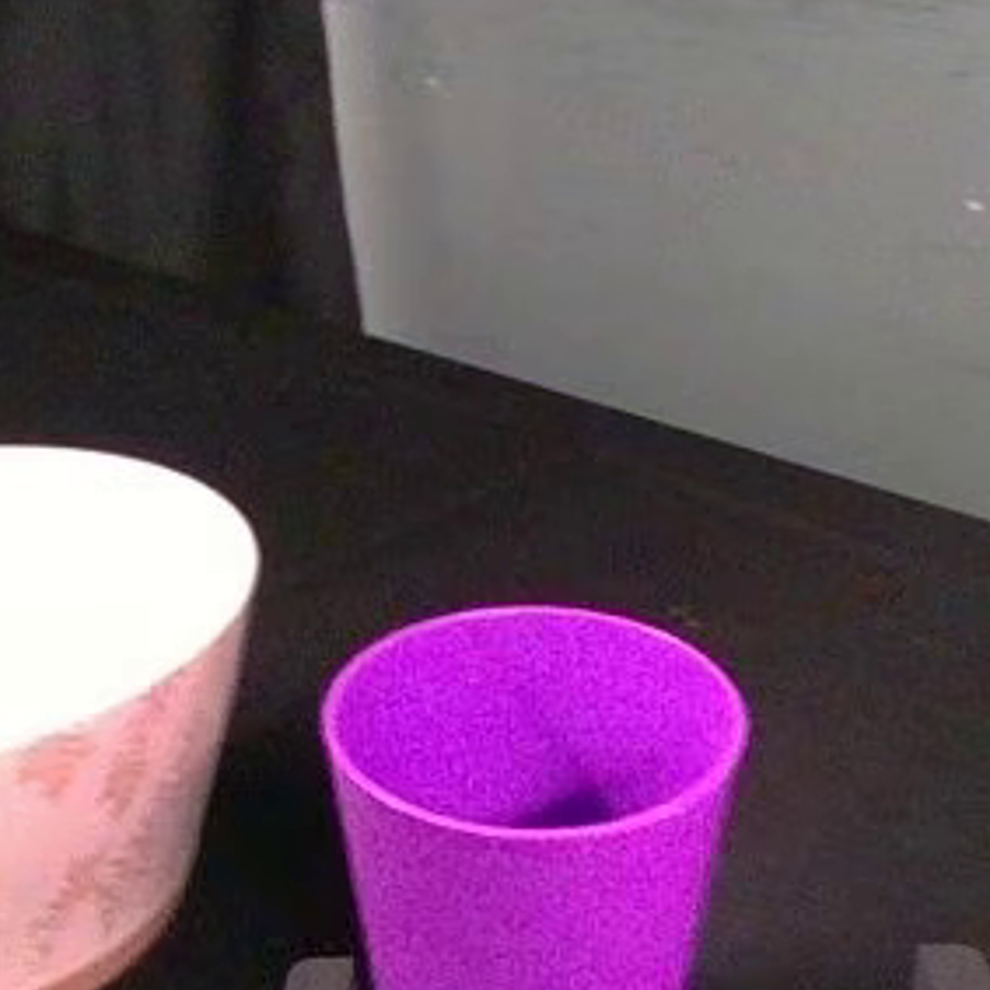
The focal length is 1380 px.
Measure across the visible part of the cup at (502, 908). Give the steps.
True size ~ 5.4 cm
Opposite edges: (366, 935), (713, 867)
Size in pixels = sqrt((713 - 366)**2 + (935 - 867)**2) = 354 px
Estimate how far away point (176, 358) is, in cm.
61.4
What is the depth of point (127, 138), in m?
0.957
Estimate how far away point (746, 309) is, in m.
0.858
